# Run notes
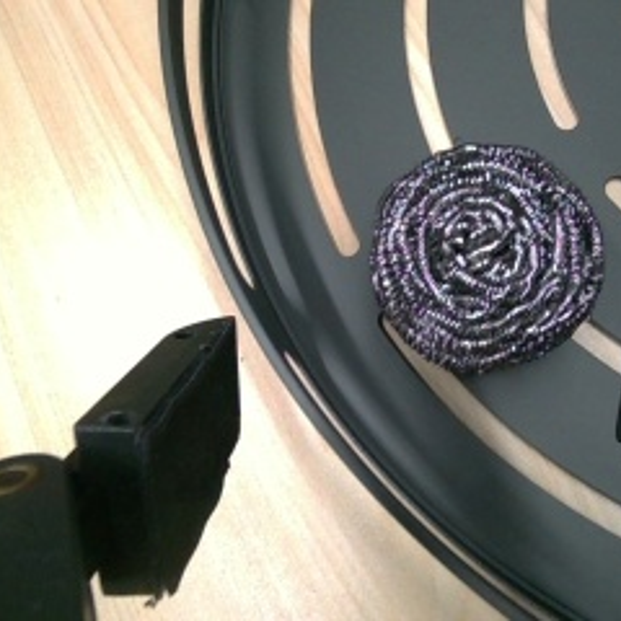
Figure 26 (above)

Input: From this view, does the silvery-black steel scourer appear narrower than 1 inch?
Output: No
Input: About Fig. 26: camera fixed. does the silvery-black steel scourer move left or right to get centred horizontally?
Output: left
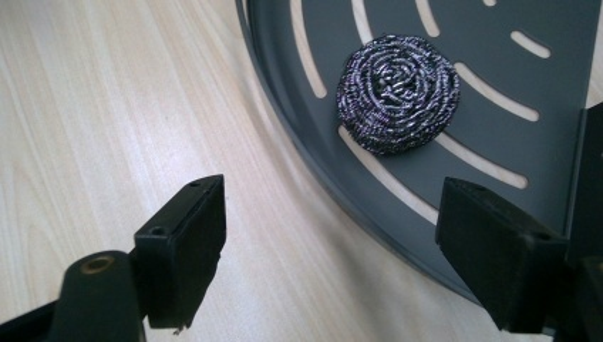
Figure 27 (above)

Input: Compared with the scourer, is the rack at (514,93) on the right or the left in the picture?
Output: right
